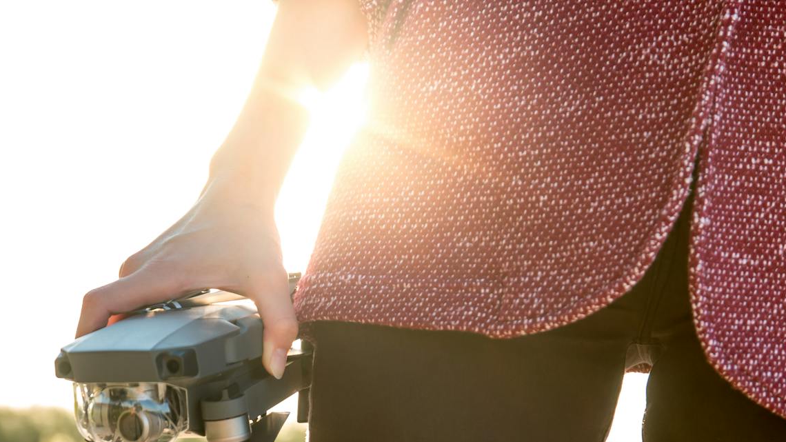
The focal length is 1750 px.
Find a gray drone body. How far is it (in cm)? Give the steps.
Pixel: (180, 380)
Opposite edges: (58, 375), (307, 372)
Span in pixels = √((307 - 58)² + (375 - 372)²) = 249 px
True span ≈ 11.5 cm
Distance from the camera = focal length · true span / span in pixels = 1750 · 11.5 / 249 = 80.8 cm
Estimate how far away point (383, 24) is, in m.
0.81
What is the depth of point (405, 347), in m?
0.75
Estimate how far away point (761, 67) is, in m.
0.73
